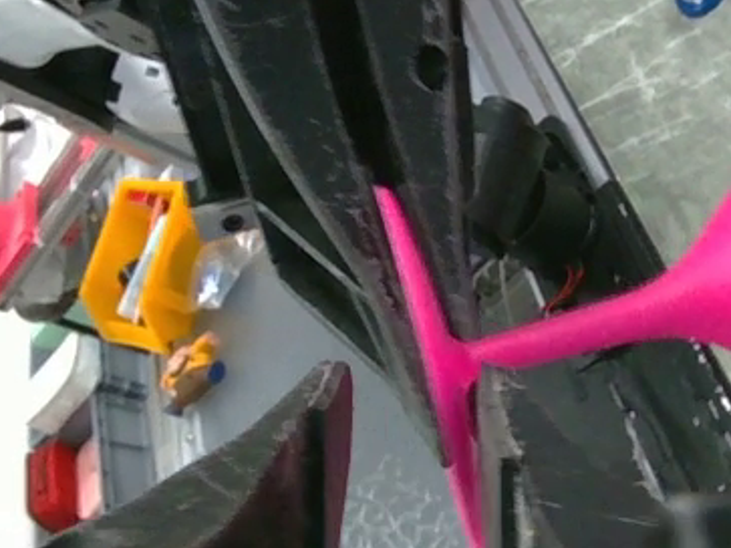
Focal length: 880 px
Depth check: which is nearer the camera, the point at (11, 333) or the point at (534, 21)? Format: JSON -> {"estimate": "point at (534, 21)"}
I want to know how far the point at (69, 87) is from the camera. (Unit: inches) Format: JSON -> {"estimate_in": 21.5}
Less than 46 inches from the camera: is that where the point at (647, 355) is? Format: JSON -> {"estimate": true}
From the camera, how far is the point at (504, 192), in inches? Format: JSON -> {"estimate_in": 19.8}
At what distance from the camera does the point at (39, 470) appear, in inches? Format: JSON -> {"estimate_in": 105.1}
